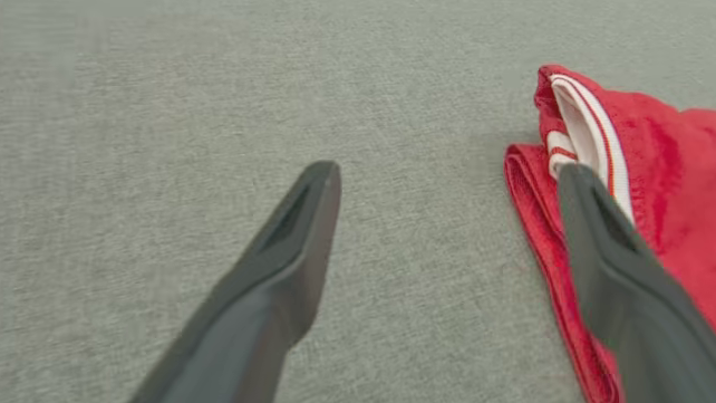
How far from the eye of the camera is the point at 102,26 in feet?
0.960

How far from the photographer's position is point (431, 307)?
0.187m

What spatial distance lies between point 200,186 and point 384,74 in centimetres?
11.8

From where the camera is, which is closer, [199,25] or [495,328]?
[495,328]

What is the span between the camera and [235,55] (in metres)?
0.283

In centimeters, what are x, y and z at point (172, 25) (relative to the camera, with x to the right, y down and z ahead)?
(-9.9, -9.6, 30.1)

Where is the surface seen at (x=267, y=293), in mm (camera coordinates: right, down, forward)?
(-12, 13, 79)

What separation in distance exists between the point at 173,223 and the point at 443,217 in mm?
99

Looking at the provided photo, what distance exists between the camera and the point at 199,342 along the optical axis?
0.237 ft

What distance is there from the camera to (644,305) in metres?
0.071

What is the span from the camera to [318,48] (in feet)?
0.974

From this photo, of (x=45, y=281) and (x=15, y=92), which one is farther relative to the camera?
(x=15, y=92)

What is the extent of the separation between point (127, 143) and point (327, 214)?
0.522ft

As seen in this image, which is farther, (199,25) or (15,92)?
(199,25)

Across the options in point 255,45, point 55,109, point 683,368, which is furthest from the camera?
point 255,45

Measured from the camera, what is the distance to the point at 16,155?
0.217m

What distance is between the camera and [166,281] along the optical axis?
7.31 inches

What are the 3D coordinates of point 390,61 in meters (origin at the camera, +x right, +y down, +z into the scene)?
(0.019, -0.077, 0.294)

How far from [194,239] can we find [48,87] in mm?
111

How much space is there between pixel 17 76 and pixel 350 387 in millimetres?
202

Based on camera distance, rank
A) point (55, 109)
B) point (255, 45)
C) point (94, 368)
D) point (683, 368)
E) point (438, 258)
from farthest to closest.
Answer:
point (255, 45) → point (55, 109) → point (438, 258) → point (94, 368) → point (683, 368)

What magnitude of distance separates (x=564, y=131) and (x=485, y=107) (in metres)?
0.060

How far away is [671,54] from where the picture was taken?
35.2 cm
